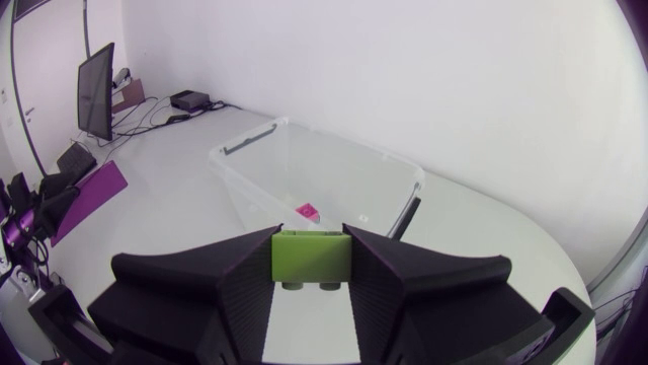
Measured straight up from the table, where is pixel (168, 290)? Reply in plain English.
Its height is 0.311 m.
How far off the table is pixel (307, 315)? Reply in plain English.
Its height is 0.000 m.
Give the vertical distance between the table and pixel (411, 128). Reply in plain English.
It's 0.104 m up.
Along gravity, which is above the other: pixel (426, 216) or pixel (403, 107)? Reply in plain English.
It's pixel (403, 107).
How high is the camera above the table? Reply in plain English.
It's 0.354 m up.
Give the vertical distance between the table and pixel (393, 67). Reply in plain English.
Its height is 0.257 m.
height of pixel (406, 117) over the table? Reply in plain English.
Its height is 0.128 m.
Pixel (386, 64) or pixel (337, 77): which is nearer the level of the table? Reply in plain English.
It's pixel (337, 77).
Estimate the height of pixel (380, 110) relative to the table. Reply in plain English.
It's 0.128 m up.
